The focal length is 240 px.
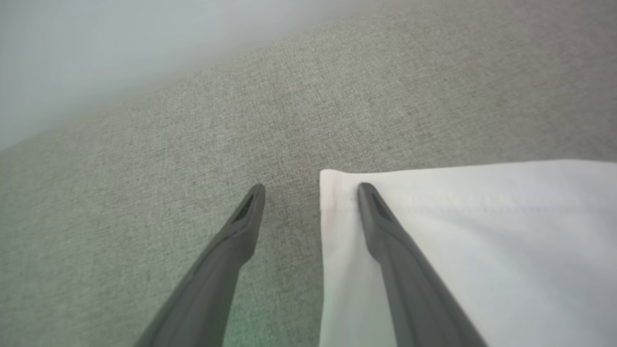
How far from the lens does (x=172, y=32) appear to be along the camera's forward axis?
203 mm

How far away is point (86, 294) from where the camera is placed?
0.095m

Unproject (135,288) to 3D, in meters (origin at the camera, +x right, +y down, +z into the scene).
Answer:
(-0.072, 0.043, 0.094)

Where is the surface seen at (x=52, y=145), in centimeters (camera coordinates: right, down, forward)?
(-14.4, -2.1, 12.4)

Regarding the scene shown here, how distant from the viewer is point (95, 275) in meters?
0.098

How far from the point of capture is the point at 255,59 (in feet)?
0.413

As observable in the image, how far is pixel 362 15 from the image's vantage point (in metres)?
0.127

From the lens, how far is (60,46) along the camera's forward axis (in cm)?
21.1

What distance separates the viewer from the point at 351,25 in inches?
4.95

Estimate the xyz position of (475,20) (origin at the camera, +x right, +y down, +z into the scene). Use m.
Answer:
(0.084, -0.083, 0.114)

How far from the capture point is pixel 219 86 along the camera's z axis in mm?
122

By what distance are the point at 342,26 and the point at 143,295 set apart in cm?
16.1

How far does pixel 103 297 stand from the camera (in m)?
0.094

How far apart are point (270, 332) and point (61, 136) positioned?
0.160 m
